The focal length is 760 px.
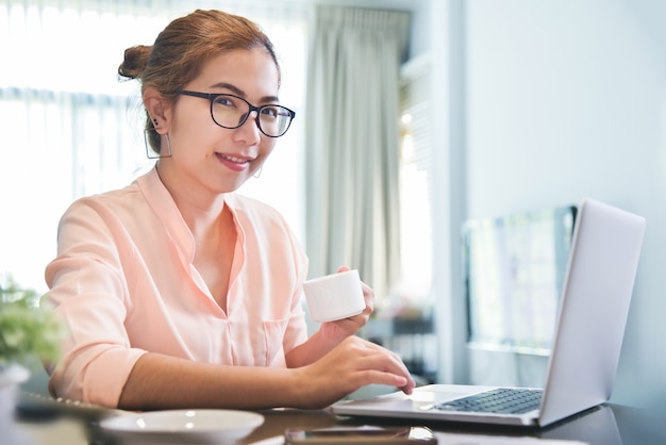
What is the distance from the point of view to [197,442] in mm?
711

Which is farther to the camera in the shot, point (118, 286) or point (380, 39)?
point (380, 39)

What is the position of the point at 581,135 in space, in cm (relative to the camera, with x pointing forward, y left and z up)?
(298, -97, 34)

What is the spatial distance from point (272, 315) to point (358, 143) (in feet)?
12.5

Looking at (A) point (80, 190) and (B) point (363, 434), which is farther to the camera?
(A) point (80, 190)

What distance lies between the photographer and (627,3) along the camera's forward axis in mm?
2725

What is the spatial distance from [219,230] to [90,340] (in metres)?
0.50

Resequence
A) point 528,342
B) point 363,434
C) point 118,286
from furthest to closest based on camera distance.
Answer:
point 528,342 → point 118,286 → point 363,434

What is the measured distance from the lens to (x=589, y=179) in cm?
293

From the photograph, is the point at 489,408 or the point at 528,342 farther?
the point at 528,342

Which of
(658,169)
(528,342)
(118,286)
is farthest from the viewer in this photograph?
(528,342)

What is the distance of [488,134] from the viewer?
3838 millimetres

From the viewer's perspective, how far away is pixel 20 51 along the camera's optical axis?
4.75 metres

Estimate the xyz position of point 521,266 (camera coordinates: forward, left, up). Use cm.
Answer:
(329, -82, -19)

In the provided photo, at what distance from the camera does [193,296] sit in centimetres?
135

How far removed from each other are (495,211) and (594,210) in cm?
299

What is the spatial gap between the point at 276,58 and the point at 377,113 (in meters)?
3.78

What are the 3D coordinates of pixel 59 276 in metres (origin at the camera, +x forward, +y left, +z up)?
(1.13, 0.41, -0.08)

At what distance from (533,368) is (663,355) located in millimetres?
894

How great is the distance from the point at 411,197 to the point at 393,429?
14.4 ft

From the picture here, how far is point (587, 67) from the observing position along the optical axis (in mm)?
2959

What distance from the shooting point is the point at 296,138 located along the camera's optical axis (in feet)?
17.2

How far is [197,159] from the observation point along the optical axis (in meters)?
1.38
